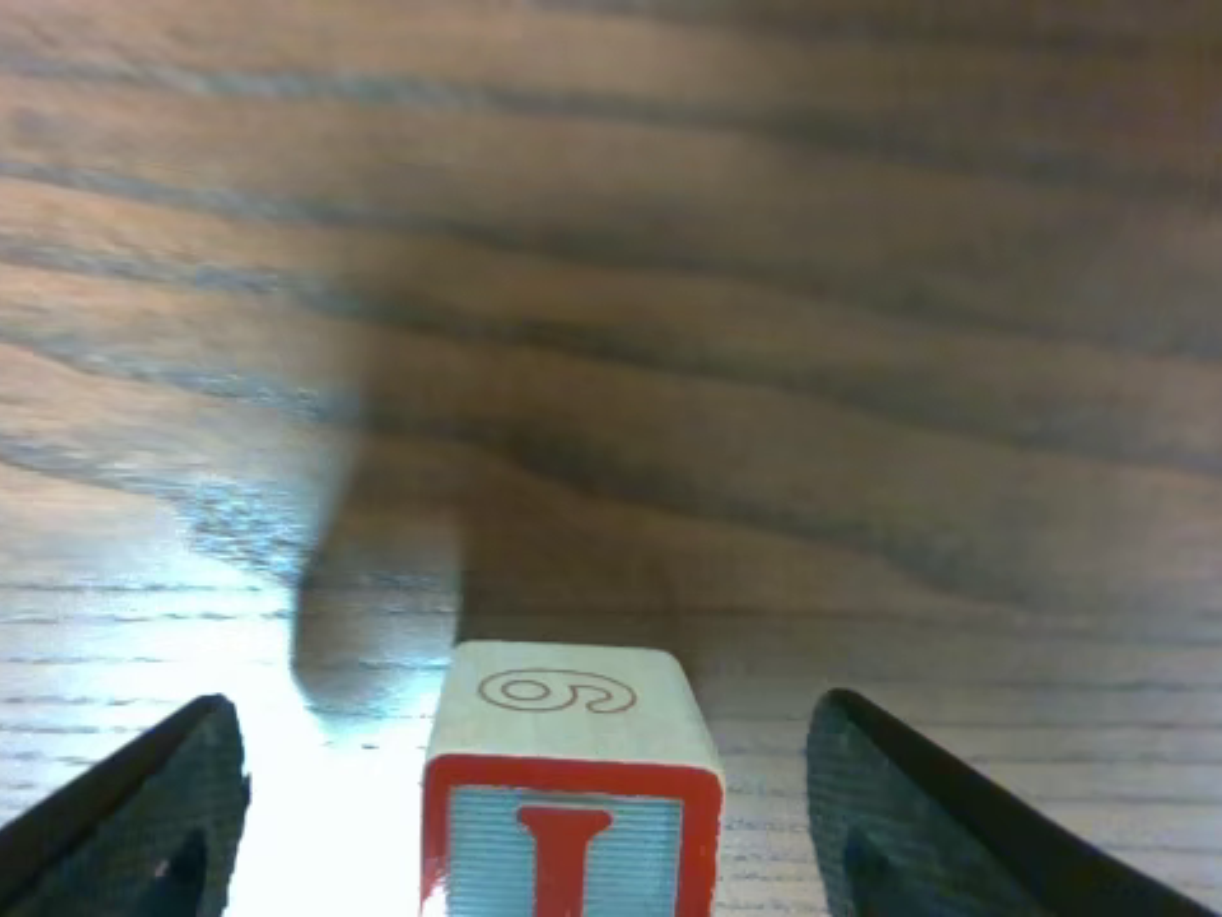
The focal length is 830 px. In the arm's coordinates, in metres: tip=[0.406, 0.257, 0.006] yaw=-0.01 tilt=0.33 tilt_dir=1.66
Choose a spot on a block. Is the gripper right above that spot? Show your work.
Block: pixel (576, 785)
Going straight down, the gripper lands at: (512, 757)
Gap right in the picture ≈ 0.007 m
Gap up in the picture ≈ 0.005 m, after correcting for the viewing angle (in raw pixels, the point is below the landing spot)
Picture right, in the arm's axes = (cos(yaw), sin(yaw)) = (cos(-0.01), sin(-0.01)) = (1.000, -0.010)
Picture up, in the arm's axes = (-sin(yaw), cos(yaw)) = (0.010, 1.000)
Move = gap right · picture right + gap up · picture up = 0.007 · (1.000, -0.010) + 0.005 · (0.010, 1.000) = (0.007, 0.005) m
Goal = tip + move = (0.406, 0.257) + (0.007, 0.005) = (0.413, 0.262) m
Distance to move = √(0.007² + 0.005²) = 0.009 m
Lined up (within 0.02 m)? 0.009 < 0.02, so yes
